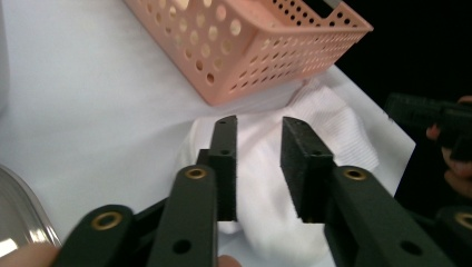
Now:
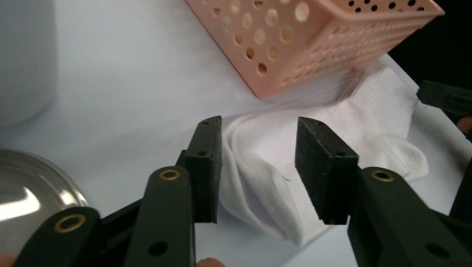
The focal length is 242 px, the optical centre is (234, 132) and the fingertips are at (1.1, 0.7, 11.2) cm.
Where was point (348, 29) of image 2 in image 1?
[280, 41]
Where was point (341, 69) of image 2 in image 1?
[290, 78]
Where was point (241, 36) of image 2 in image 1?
[190, 51]
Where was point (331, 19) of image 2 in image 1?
[258, 32]
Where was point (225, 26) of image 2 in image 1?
[176, 42]
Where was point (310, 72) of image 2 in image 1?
[256, 81]
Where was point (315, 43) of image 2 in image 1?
[249, 53]
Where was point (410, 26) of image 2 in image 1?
[345, 40]
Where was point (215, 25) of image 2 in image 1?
[167, 41]
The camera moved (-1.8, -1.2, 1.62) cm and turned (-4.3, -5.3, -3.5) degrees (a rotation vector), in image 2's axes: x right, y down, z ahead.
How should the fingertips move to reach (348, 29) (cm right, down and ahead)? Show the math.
Same point in image 1: (280, 41)
Lens distortion: small
Without the rotation = (280, 41) rotated by (4.3, 5.3, 3.5) degrees = (312, 21)
Parallax in x = 312 - 348 = -36 px
Pixels from centre = 312 - 234 = 78 px
Depth = (focal length * move right - pixels from centre * move ahead) / parallax = (242 * (-1.8) - 78 * 1.62) / (-36) = (-435.6 - 126.36) / (-36) = -561.96 / (-36) = 15.6 cm
Right of the camera ~ 7.5 cm
Down from the camera ~ -6.7 cm
From the fingertips = (right, down, depth) - fingertips = (7.5, -6.7, 15.6) - (1.1, 0.7, 11.2) = (6.4, -7.4, 4.4) cm
Would closing now pinch that exact spot? no
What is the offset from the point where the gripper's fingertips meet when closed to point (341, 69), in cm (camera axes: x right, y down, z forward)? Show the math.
Same point in image 1: (290, 78)
Lens distortion: small
Without the rotation = (290, 78) rotated by (4.3, 5.3, 3.5) degrees = (319, 61)
Parallax in x = 319 - 341 = -22 px
Pixels from centre = 319 - 234 = 85 px
Depth = (focal length * move right - pixels from centre * move ahead) / parallax = (242 * (-1.8) - 85 * 1.62) / (-22) = (-435.6 - 137.7) / (-22) = -573.3 / (-22) = 26.1 cm
Right of the camera = (x - centre x) * depth / focal length = (341 - 234) * 26.1 / 242 = 11.5 cm
Down from the camera = (y - centre y) * depth / focal length = (69 - 132) * 26.1 / 242 = -6.8 cm
From the fingertips = (right, down, depth) - fingertips = (11.5, -6.8, 26.1) - (1.1, 0.7, 11.2) = (10.4, -7.5, 14.9) cm
Would closing now pinch that exact spot? no
